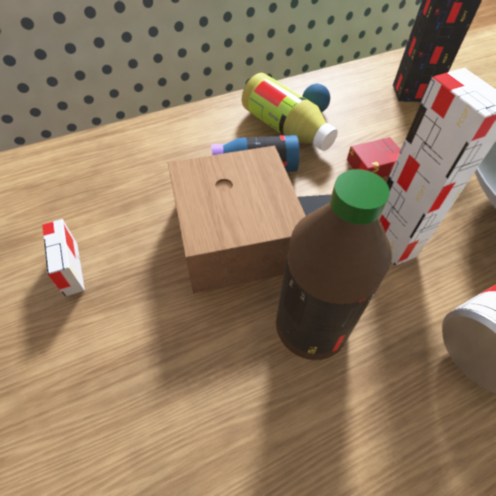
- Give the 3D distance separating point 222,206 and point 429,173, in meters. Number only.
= 0.177
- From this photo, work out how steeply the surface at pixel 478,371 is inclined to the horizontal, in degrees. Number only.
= 90
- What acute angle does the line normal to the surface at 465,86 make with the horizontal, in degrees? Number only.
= 90
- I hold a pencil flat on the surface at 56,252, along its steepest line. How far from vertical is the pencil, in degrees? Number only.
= 90
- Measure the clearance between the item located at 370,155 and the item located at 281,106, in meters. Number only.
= 0.022
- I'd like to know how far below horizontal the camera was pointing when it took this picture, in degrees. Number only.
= 55
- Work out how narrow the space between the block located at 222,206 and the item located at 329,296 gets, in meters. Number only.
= 0.024
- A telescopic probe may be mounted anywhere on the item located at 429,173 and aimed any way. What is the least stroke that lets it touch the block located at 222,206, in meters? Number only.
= 0.083
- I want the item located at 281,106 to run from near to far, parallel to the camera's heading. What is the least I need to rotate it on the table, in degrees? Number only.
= 43
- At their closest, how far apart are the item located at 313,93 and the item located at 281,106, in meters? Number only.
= 0.013
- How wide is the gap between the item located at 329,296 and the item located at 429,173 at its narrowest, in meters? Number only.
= 0.079
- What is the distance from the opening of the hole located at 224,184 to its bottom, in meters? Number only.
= 0.003
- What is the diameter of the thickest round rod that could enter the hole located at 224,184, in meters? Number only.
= 0.017
